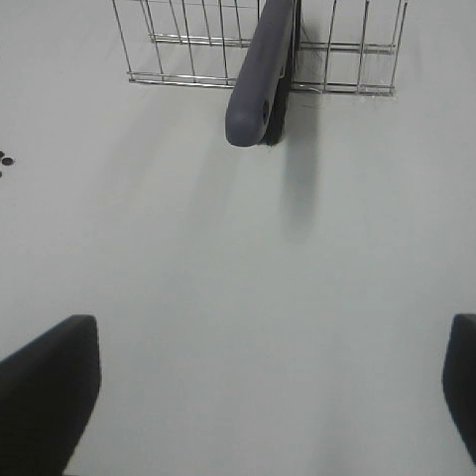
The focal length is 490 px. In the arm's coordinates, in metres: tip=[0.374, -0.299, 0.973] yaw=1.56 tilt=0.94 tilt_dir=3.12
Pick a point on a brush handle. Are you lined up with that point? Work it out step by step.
Brush handle: pixel (250, 103)
Going straight down, the gripper lands at: (255, 472)
Error right in the picture ≈ -0.007 m
Error up in the picture ≈ 0.210 m
Picture right, in the arm's axes = (cos(yaw), sin(yaw)) = (cos(1.56), sin(1.56)) = (0.011, 1.000)
Picture up, in the arm's axes = (-sin(yaw), cos(yaw)) = (-1.000, 0.011)
Move = error right × picture right + error up × picture up = -0.007 × (0.011, 1.000) + 0.210 × (-1.000, 0.011) = (-0.210, -0.005) m
Target = tip + move = (0.374, -0.299) + (-0.210, -0.005) = (0.164, -0.304) m
Length of the move = √((-0.210)² + (-0.005)²) = 0.210 m
Lined up (within 0.02 m)? 0.210 ≥ 0.02, so no
